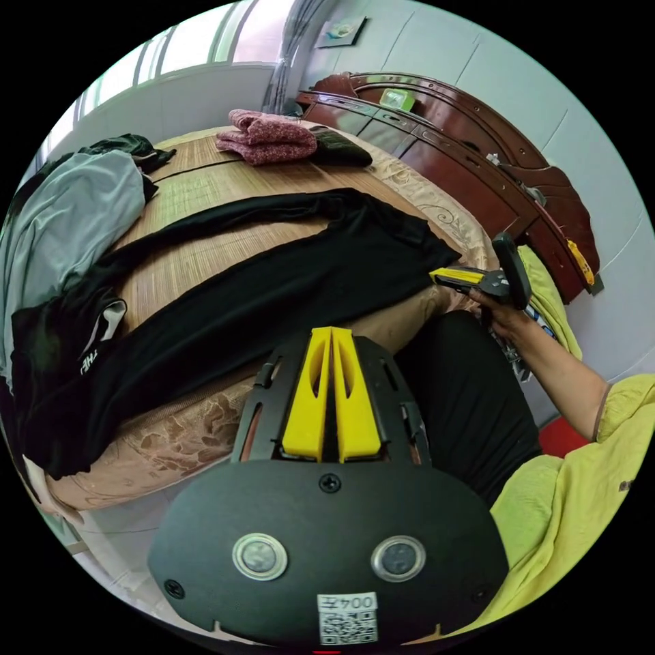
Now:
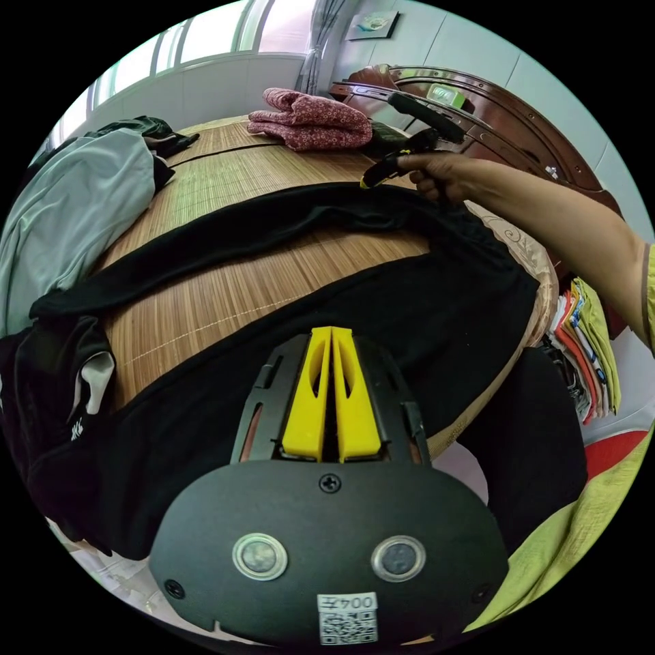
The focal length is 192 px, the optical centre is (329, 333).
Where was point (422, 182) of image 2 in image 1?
moved
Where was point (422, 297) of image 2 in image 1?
[322, 262]
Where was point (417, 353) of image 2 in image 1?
[310, 292]
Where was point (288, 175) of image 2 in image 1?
[243, 188]
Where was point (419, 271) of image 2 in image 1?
[326, 246]
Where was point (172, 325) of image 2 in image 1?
[163, 286]
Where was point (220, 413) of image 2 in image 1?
[188, 324]
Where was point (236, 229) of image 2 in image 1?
[204, 229]
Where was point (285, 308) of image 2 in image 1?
[229, 271]
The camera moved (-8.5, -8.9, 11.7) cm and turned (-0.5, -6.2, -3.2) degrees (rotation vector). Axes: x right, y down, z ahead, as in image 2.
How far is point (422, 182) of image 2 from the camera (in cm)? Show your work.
In image 1: it moved, so can't triangulate
Estimated depth ~ 20.6 cm
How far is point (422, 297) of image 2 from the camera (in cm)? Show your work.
In image 1: (322, 262)
Lens distortion: too large to triangulate
Estimated depth ~ 22.3 cm
